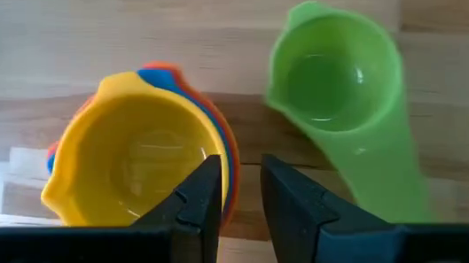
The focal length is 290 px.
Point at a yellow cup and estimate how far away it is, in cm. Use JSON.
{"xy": [141, 137], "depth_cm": 14.7}
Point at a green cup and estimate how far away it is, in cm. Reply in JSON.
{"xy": [336, 86], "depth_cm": 17.3}
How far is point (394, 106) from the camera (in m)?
0.140
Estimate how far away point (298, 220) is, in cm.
7.0
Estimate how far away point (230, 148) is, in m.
0.119
